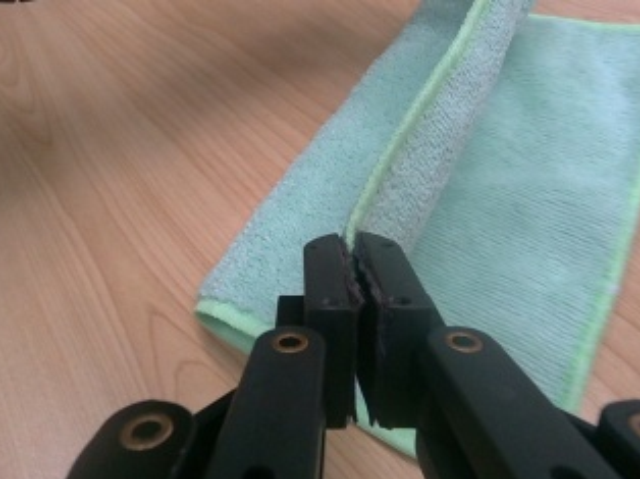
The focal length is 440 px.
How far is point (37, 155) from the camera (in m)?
0.255
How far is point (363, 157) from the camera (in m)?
0.201
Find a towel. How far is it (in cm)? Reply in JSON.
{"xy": [480, 157], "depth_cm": 20.8}
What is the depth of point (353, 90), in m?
0.230
